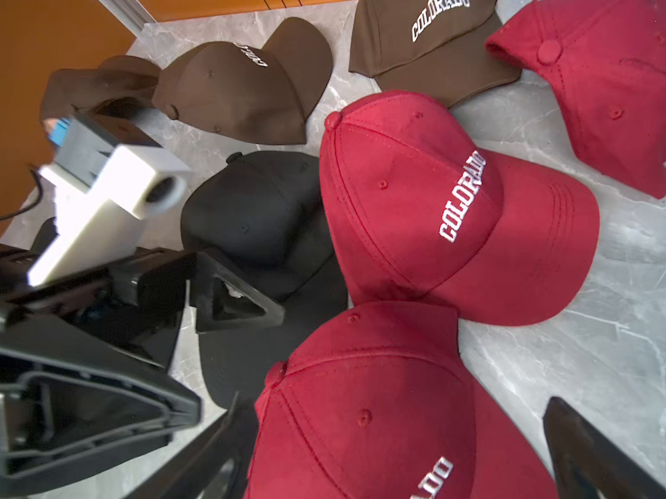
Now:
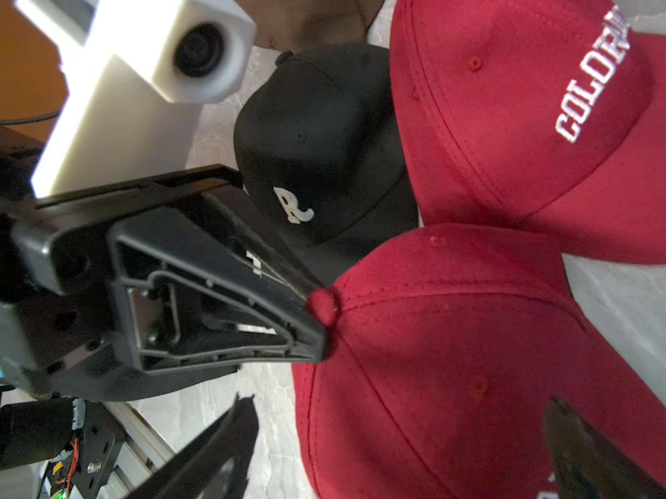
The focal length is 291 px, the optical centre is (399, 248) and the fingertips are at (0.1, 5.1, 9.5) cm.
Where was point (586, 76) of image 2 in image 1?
[457, 200]
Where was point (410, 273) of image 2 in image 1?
[341, 344]
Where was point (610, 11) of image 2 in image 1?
[470, 156]
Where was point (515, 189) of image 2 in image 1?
[416, 273]
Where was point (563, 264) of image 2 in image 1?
[457, 327]
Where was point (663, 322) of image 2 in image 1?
[521, 368]
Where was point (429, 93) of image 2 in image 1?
[349, 202]
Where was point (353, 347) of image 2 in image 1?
[288, 400]
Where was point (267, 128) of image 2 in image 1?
[214, 219]
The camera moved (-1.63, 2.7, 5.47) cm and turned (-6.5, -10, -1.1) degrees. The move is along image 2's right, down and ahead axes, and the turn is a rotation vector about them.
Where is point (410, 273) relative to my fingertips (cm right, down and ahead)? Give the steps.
In image 1: (341, 344)
Lens distortion: small, but non-square pixels can throw off triangulation
Depth ≈ 12.0 cm
Right of the camera = (x - centre x) × depth / focal length = (410 - 399) × 12.0 / 291 = 0.5 cm
Down from the camera = (y - centre y) × depth / focal length = (273 - 248) × 12.0 / 291 = 1.0 cm
From the fingertips = (right, down, depth) - fingertips = (0.5, 1.0, 12.0) - (0.1, 5.1, 9.5) = (0.4, -4.1, 2.5) cm
Between the fingers? no
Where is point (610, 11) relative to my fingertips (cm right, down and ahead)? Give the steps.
In image 1: (470, 156)
Lens distortion: small
With the camera's turn undone = (470, 156) rotated by (6.5, 10, 1.1) degrees = (534, 113)
Disparity in y = 113 - 11 = 102 px
Pixels from centre = 113 - 248 = -135 px
Depth = (focal length × move down - pixels from centre × move ahead) / disparity = (291 × 2.7 - (-135) × 5.47) / 102 = (785.7 - (-738.45)) / 102 = 1524.15 / 102 = 14.9 cm
Right of the camera ≈ 10.9 cm
Down from the camera ≈ -11.3 cm
From the fingertips = (right, down, depth) - fingertips = (10.9, -11.3, 14.9) - (0.1, 5.1, 9.5) = (10.8, -16.4, 5.4) cm
Between the fingers? no
